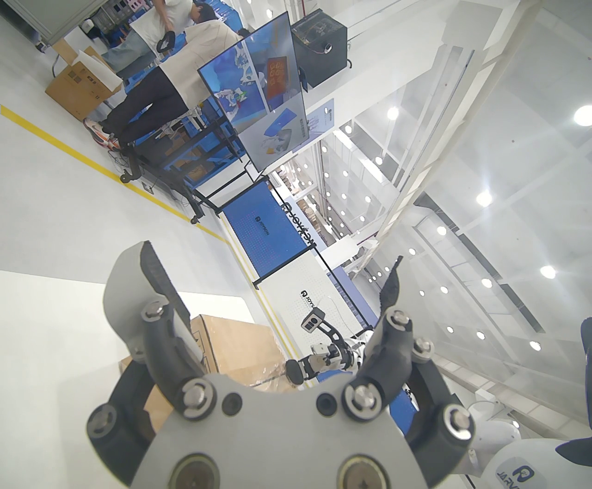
box visible?

yes

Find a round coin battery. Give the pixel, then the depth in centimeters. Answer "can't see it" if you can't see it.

can't see it

Please compare the point at (223, 177) and the point at (154, 121) and say which is nearer to the camera.

the point at (154, 121)

Measure how far the point at (298, 32) and the point at (151, 92) are from each other. No need to be exact.

around 169 cm

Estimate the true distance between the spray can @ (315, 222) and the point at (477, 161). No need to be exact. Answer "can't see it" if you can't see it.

can't see it

